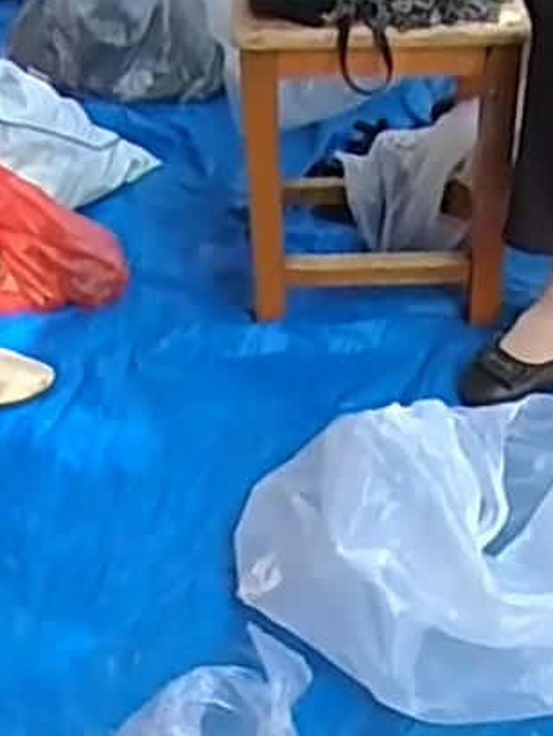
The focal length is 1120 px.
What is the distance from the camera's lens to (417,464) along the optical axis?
38.65 inches

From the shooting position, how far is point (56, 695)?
40.73 inches

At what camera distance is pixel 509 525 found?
44.40 inches

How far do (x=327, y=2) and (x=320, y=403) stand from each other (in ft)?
1.456

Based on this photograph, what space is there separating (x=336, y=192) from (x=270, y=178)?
0.697 ft

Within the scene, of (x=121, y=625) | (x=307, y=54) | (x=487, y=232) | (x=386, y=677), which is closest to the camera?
(x=386, y=677)

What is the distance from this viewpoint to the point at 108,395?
54.21 inches

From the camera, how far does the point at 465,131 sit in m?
1.435

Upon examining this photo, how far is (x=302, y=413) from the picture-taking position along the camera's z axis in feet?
4.427

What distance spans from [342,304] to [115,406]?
1.097 feet

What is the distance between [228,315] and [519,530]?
0.537 m

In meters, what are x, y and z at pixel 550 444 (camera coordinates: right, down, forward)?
(0.293, 0.081, 1.188)

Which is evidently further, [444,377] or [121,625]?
[444,377]

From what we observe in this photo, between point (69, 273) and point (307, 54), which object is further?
point (69, 273)

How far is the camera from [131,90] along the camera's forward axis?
6.186ft

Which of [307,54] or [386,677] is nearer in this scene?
[386,677]

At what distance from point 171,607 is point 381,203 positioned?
62.7cm

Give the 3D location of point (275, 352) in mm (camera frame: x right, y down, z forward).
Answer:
(-1, -18, 1434)

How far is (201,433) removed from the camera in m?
1.331

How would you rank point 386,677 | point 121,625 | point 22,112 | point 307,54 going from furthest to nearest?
point 22,112 → point 307,54 → point 121,625 → point 386,677

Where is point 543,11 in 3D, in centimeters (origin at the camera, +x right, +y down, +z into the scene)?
(27.0, -35.8, 117.1)

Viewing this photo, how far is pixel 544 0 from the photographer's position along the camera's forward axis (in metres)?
1.164

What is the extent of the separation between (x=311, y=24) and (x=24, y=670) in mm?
734
